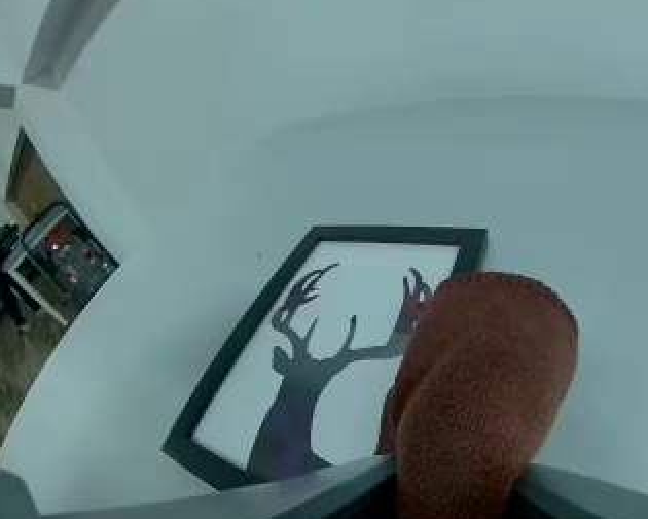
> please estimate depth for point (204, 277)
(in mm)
331 mm
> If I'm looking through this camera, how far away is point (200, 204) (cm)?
49.6 cm
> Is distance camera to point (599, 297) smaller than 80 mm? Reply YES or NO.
NO
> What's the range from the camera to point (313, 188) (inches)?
15.1 in
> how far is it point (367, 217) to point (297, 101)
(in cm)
61.3 cm
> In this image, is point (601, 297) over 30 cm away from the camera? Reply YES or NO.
NO
